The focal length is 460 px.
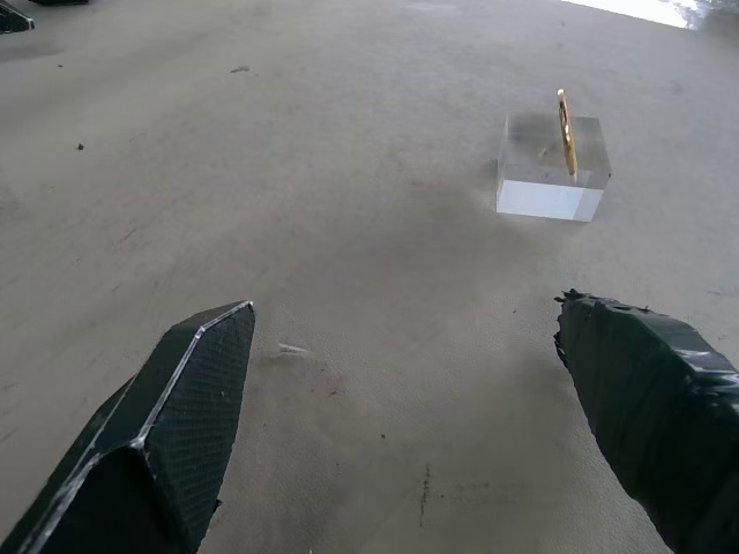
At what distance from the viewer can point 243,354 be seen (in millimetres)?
87

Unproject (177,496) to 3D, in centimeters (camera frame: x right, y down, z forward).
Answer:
(-2.6, 3.0, 6.2)

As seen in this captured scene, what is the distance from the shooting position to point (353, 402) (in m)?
0.104

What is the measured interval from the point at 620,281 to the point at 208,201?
0.131m

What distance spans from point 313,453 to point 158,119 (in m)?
0.159

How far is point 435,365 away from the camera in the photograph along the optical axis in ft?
0.360

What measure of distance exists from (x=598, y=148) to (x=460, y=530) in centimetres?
13.2

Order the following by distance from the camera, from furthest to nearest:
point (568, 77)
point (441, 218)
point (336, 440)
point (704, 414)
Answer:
point (568, 77) > point (441, 218) > point (336, 440) > point (704, 414)

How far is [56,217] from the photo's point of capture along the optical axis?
0.150 metres

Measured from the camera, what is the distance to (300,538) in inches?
3.36

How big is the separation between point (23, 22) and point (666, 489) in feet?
1.096

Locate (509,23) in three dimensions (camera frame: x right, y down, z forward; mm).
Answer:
(80, -139, 247)

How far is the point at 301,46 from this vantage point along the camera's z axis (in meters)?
0.231

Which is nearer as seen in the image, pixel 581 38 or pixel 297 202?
pixel 297 202

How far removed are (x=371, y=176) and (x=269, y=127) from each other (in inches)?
2.02

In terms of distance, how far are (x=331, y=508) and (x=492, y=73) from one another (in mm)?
198

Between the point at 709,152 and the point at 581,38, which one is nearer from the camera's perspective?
the point at 709,152

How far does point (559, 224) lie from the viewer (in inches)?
5.66

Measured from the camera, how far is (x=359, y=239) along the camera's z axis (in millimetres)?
140

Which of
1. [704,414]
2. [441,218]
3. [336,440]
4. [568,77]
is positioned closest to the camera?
[704,414]

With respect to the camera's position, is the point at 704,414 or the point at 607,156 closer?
the point at 704,414

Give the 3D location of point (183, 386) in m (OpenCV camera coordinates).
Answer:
(-0.027, 0.016, 0.067)

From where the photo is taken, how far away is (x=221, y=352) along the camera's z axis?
8.0cm
